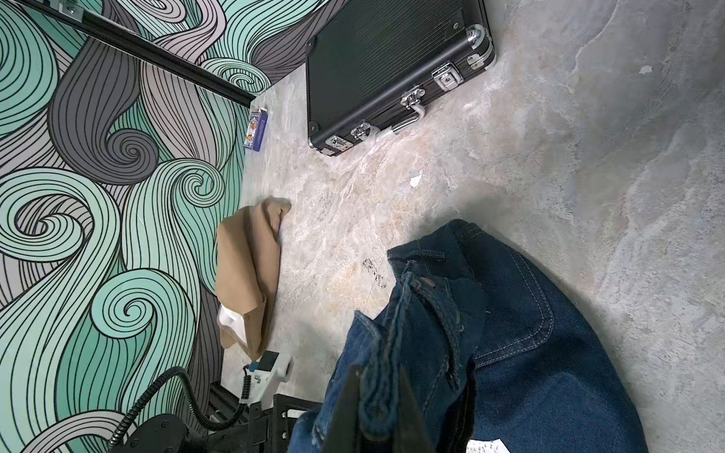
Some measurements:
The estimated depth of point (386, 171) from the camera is 413 mm.
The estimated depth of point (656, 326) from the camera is 216 mm.
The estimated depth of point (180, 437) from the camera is 307 mm.
